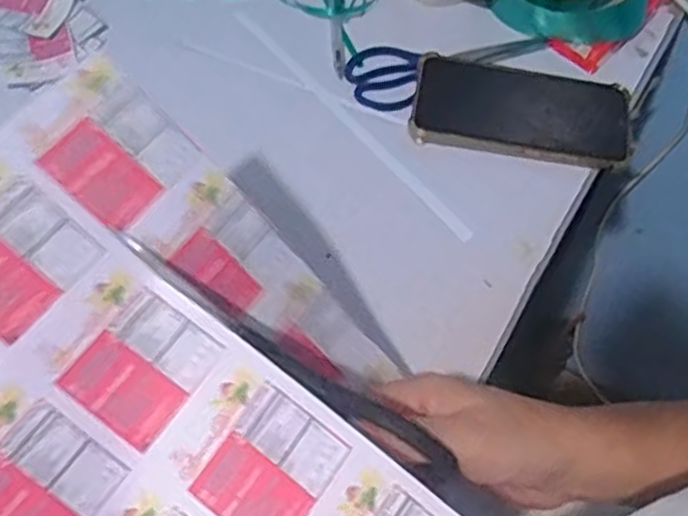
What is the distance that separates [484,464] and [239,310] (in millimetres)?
141

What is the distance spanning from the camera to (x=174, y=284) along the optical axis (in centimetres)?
35.5

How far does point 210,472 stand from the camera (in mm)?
336

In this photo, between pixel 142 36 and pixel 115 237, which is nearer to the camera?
pixel 115 237

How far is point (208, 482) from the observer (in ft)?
1.099

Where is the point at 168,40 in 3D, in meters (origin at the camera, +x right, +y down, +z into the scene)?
(-0.148, -0.184, 0.635)

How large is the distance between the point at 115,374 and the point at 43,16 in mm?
420

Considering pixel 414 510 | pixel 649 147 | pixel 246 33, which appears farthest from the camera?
pixel 649 147

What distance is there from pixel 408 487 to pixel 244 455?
75mm

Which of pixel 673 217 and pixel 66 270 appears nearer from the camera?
pixel 66 270

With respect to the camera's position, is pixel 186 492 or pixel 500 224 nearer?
pixel 186 492

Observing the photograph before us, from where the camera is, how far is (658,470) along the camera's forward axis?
0.360 metres

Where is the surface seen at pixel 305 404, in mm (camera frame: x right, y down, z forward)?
(-17, 63, 333)

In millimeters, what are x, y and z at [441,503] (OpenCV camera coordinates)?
(38, 95, 299)

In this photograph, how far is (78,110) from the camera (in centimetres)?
34.7

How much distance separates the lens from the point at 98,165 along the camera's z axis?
1.151 ft

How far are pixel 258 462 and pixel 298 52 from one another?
1.265ft

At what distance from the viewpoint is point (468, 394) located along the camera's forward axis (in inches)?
14.56

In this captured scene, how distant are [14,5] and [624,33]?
52.1cm

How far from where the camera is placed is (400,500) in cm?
30.6

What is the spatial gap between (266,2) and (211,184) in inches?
13.22

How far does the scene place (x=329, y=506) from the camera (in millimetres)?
319

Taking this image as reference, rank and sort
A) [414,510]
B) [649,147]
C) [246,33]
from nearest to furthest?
[414,510], [246,33], [649,147]
